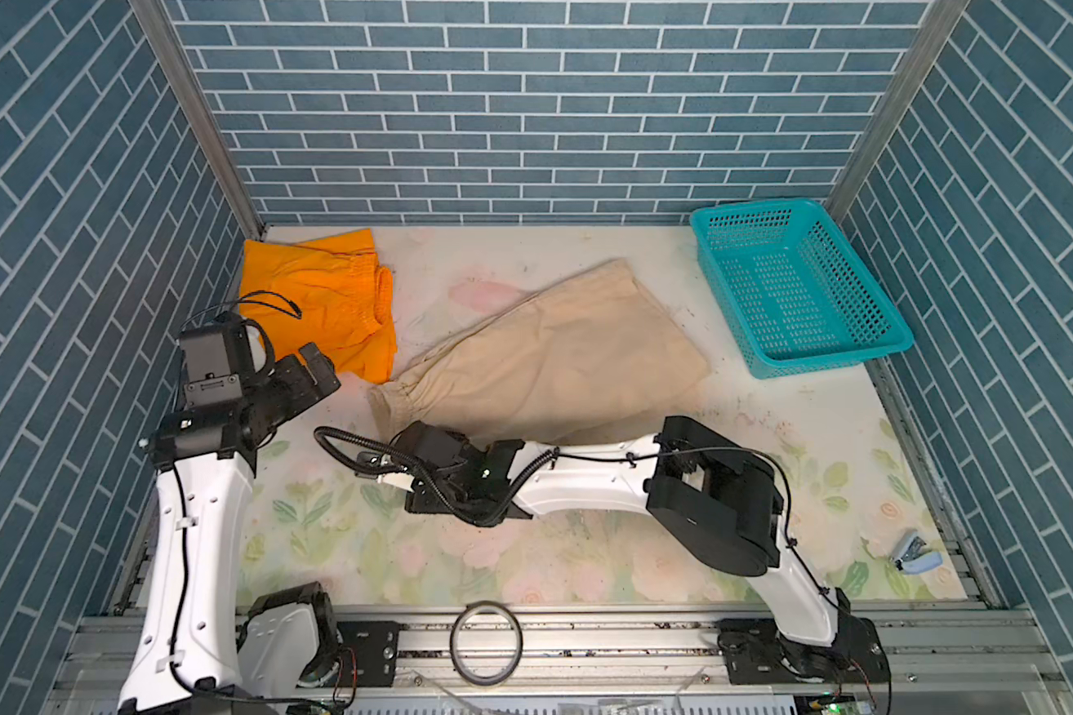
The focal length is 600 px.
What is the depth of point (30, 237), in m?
0.705
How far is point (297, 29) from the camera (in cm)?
96.4
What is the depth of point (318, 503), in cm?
87.9
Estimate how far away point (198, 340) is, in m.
0.581
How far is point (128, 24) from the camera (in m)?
0.896
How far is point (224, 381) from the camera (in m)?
0.581
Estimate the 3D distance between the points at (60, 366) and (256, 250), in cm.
43.0
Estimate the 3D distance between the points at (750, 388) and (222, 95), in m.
1.044
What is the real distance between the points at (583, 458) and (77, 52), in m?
0.822
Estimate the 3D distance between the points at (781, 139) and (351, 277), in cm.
84.0
